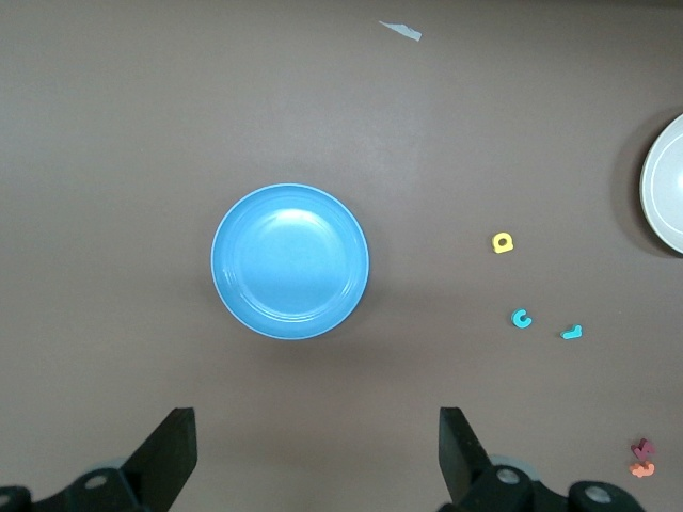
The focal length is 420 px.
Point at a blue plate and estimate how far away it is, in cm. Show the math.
Pixel: (290, 258)
Opposite edges: (211, 261), (368, 261)
Size in pixels = 368 − 211 = 157 px
True size ≈ 19.7 cm
Depth = focal length × true size ÷ size in pixels = 420 × 19.7 ÷ 157 = 52.7 cm
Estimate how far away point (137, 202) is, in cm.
53.1
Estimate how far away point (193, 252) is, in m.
0.540
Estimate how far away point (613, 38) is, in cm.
50.8
